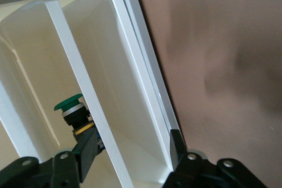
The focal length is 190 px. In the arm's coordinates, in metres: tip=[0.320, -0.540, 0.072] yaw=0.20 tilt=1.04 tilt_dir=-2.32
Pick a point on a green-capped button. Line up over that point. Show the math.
Green-capped button: pixel (68, 104)
Going straight down, the gripper lands at: (195, 104)
Error right in the image ≈ -0.116 m
Error up in the image ≈ -0.028 m
Image right, in the arm's axes = (cos(yaw), sin(yaw)) = (cos(0.20), sin(0.20)) = (0.980, 0.199)
Image up, in the arm's axes = (-sin(yaw), cos(yaw)) = (-0.199, 0.980)
Move = error right × image right + error up × image up = -0.116 × (0.980, 0.199) + (-0.028) × (-0.199, 0.980) = (-0.108, -0.051) m
Goal = tip + move = (0.320, -0.540) + (-0.108, -0.051) = (0.212, -0.591) m
Length of the move = √((-0.108)² + (-0.051)²) = 0.119 m
Lined up before the move (within 0.02 m)? 0.119 ≥ 0.02, so no
